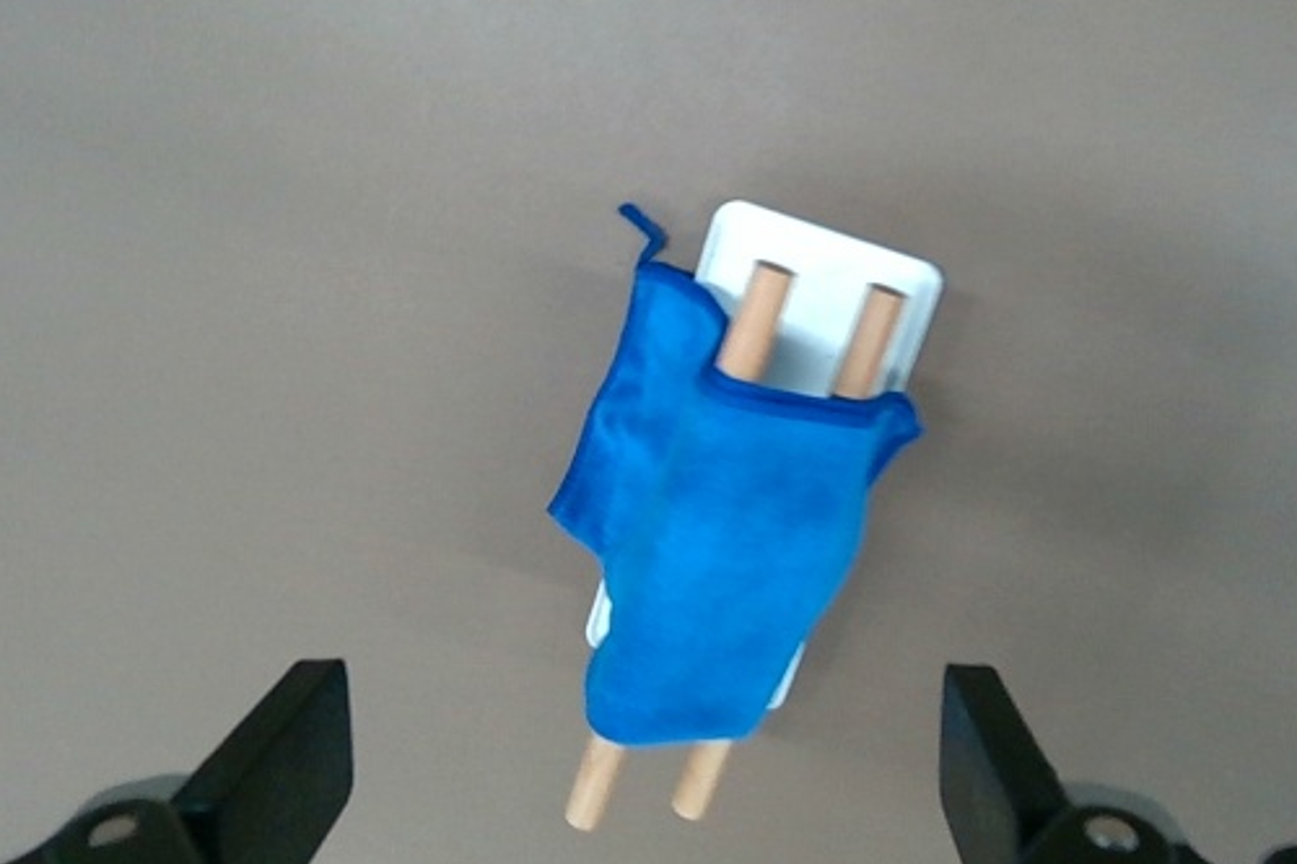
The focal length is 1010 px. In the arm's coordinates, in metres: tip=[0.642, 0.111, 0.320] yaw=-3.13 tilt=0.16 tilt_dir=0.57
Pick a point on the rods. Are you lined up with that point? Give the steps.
Rods: at (753, 320)
Spot straight below the gripper: (752, 431)
Gap right in the picture ≈ 0.000 m
Gap up in the picture ≈ 0.039 m
Picture right, in the arm's axes = (cos(yaw), sin(yaw)) = (cos(-3.13), sin(-3.13)) = (-1.000, -0.012)
Picture up, in the arm's axes = (-sin(yaw), cos(yaw)) = (0.012, -1.000)
Move = gap right · picture right + gap up · picture up = 0.000 · (-1.000, -0.012) + 0.039 · (0.012, -1.000) = (0.000, -0.039) m
Goal = tip + move = (0.642, 0.111) + (0.000, -0.039) = (0.642, 0.072) m
Length of the move = √(0.000² + (-0.039)²) = 0.039 m
Lined up (within 0.02 m)? 0.039 ≥ 0.02, so no
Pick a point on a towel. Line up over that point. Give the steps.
Towel: at (722, 540)
Spot straight below the gripper: (752, 431)
Gap right in the picture ≈ -0.011 m
Gap up in the picture ≈ -0.043 m
Picture right, in the arm's axes = (cos(yaw), sin(yaw)) = (cos(-3.13), sin(-3.13)) = (-1.000, -0.012)
Picture up, in the arm's axes = (-sin(yaw), cos(yaw)) = (0.012, -1.000)
Move = gap right · picture right + gap up · picture up = -0.011 · (-1.000, -0.012) + (-0.043) · (0.012, -1.000) = (0.010, 0.043) m
Goal = tip + move = (0.642, 0.111) + (0.010, 0.043) = (0.652, 0.154) m
Length of the move = √(0.010² + 0.043²) = 0.044 m
Lined up before the move (within 0.02 m)? 0.044 ≥ 0.02, so no
